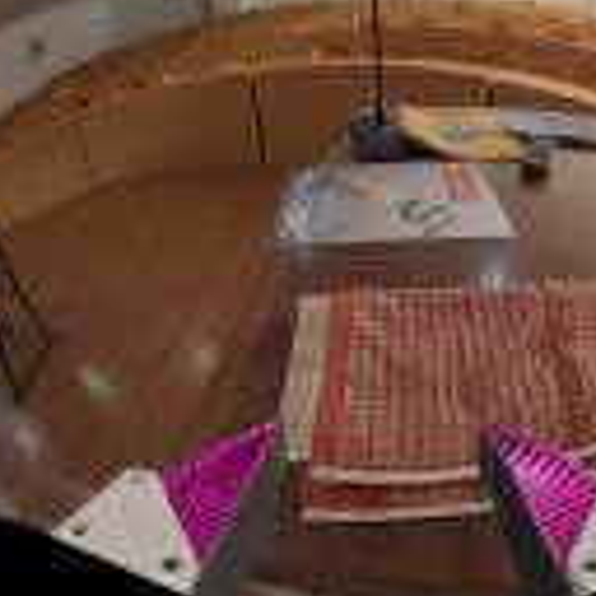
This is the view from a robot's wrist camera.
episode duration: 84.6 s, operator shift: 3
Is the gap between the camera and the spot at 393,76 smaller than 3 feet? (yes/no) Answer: no
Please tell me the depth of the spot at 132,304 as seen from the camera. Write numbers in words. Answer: seven feet
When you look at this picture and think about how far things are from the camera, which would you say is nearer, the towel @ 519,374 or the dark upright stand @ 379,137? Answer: the towel
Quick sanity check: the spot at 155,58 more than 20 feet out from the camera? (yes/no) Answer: no
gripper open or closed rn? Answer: It's open, with a wide gap between the two jaws.
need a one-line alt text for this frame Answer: A gripper with magenta-ribbed fingers reaches toward a folded red patterned cloth on a dark desk in a lecture hall.
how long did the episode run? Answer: The episode ran 84.6 s.
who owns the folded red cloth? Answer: Can't tell who owns it from a photo.
